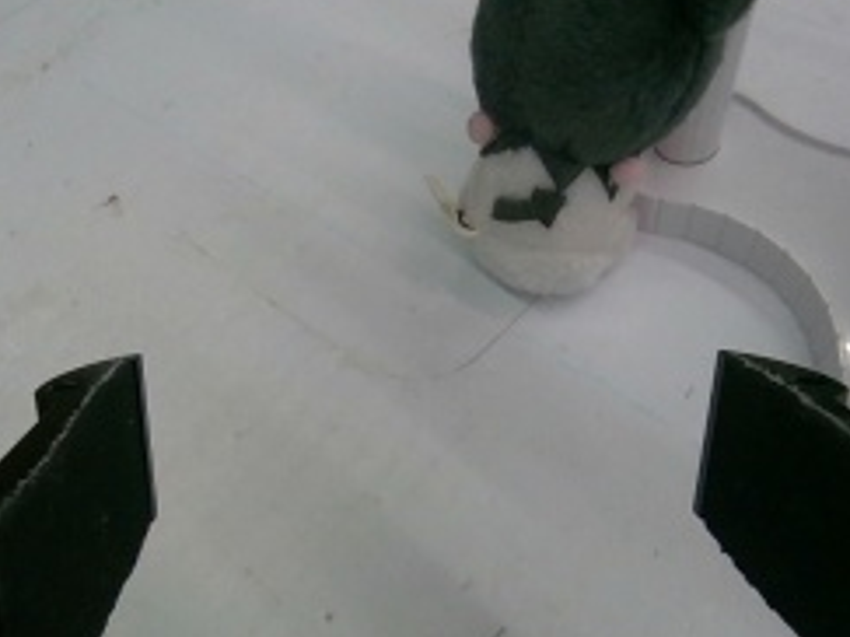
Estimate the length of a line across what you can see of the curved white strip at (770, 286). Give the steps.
Real size ≈ 6.9 cm
Opposite edges: (661, 200), (845, 345)
Size in pixels = √((845 − 661)² + (345 − 200)²) = 234 px
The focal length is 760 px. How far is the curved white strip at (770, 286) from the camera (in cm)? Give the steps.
Depth = focal length × real size / size in pixels = 760 × 6.9 / 234 = 22.4 cm
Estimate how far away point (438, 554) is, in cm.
20.6
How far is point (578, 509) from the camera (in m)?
0.21
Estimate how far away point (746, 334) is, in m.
0.22
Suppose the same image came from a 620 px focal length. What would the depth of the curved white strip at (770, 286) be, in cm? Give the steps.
Depth = focal length × real size / size in pixels = 620 × 6.9 / 234 = 18.3 cm
